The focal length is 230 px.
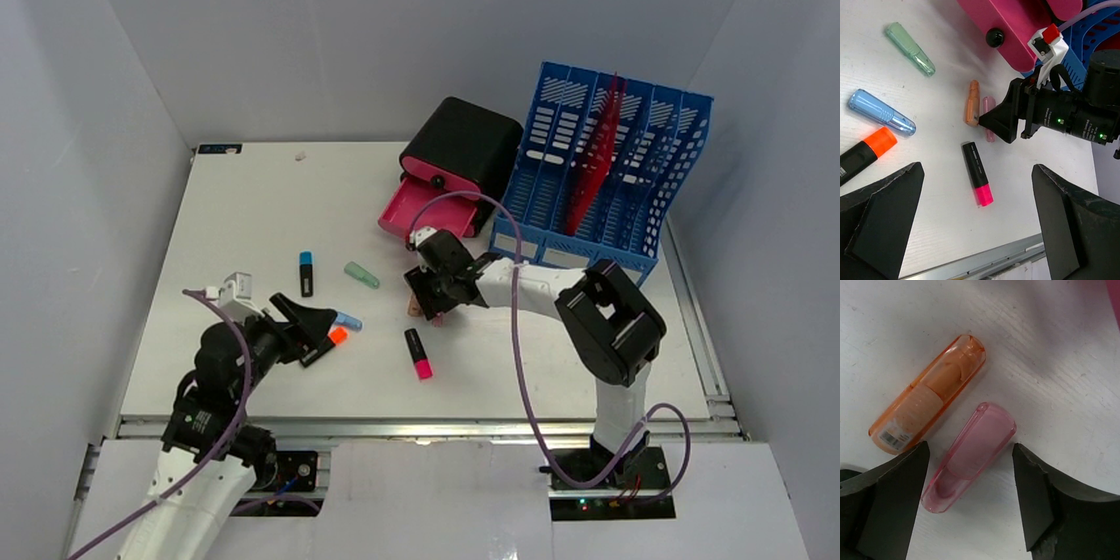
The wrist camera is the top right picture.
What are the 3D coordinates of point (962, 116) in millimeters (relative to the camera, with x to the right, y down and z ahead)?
(-30, -40, 387)

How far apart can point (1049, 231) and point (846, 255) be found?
0.278 feet

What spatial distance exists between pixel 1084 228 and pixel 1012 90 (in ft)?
0.872

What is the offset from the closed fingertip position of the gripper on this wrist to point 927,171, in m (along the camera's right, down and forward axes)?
(-0.071, 0.026, 0.174)

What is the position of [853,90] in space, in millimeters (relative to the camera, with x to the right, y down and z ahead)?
(-150, -59, 274)

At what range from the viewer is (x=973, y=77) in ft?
1.388

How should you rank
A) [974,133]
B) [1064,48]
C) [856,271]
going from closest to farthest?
[856,271] → [1064,48] → [974,133]

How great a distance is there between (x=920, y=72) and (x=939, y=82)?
35mm

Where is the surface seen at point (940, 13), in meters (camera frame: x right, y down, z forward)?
(-0.068, -0.218, 0.395)

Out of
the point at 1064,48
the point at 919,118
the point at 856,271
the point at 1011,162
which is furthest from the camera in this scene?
the point at 1011,162

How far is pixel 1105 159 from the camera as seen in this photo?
2.584ft

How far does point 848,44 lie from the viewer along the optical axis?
0.916 ft

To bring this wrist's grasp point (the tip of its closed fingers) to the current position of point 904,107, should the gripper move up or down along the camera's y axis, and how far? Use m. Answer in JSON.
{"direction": "up", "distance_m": 0.063}

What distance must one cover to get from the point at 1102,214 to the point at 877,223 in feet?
0.264

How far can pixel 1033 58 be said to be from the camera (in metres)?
0.388

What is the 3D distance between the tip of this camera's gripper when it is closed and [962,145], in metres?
0.229

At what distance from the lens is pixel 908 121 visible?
305 millimetres

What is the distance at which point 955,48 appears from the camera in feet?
1.324

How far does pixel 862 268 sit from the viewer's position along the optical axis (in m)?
0.080

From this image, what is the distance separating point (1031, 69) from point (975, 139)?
0.520 ft

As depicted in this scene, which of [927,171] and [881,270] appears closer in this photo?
[881,270]

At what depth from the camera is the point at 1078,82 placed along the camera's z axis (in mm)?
519

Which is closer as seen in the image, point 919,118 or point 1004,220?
point 919,118

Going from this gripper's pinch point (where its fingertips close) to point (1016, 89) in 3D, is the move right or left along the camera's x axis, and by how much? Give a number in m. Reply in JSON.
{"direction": "right", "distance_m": 0.052}

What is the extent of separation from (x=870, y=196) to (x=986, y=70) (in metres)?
0.401

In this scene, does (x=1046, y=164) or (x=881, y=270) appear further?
(x=1046, y=164)

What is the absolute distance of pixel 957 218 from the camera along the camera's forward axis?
0.343 meters
